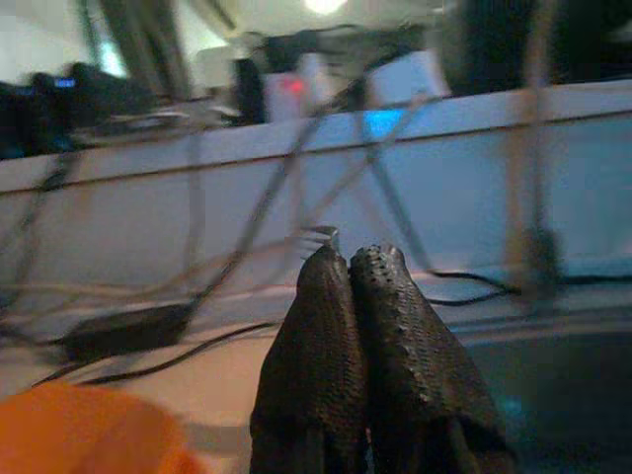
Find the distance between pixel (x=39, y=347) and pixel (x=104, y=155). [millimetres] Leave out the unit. 250
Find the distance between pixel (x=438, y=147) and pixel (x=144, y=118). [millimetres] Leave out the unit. 313
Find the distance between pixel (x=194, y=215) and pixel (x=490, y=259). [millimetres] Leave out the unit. 350
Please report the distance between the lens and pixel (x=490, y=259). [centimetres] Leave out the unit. 46.5
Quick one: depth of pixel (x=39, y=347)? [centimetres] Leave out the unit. 48.4
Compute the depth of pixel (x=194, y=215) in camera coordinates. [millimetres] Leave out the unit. 464
